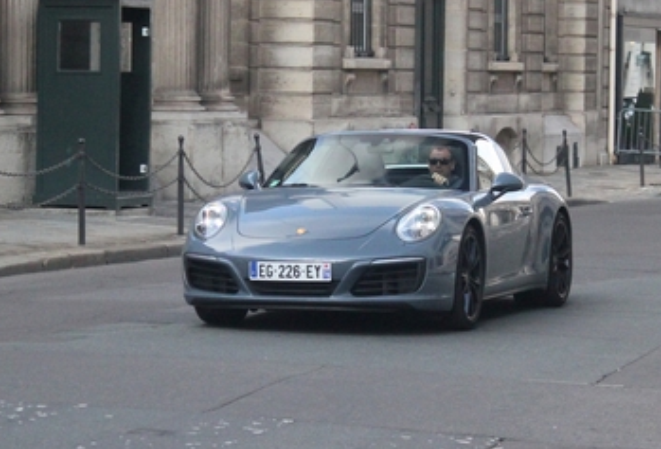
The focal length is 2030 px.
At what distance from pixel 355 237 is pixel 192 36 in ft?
48.9

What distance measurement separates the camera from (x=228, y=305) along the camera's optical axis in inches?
506

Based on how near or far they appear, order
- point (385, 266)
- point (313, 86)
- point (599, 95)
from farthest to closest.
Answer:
point (599, 95) → point (313, 86) → point (385, 266)

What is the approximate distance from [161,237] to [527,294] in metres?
6.37

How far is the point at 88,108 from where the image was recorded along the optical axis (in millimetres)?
23490

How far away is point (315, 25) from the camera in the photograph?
30.5 m

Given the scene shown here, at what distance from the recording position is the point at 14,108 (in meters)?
24.2

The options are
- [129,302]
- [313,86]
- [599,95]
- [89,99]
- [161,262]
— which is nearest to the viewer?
[129,302]

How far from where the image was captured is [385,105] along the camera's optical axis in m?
33.3

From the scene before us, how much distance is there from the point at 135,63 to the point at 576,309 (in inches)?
435

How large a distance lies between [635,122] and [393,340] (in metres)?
32.3

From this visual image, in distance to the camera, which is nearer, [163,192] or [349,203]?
[349,203]

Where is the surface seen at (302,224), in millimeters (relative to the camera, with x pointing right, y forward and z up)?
(-179, 12806, 0)

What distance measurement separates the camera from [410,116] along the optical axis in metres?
34.4

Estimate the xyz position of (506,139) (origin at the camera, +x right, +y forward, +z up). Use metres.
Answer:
(3.33, 38.49, 1.61)

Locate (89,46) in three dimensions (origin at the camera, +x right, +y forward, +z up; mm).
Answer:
(-2806, 23560, 2076)

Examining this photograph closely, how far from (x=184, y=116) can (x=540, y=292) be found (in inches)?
490

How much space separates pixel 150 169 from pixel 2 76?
2.21m

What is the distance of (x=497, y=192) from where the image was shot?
1394 centimetres

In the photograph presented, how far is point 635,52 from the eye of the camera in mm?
45272

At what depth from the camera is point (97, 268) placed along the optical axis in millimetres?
18691

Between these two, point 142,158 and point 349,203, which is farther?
point 142,158

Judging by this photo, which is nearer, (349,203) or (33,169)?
(349,203)
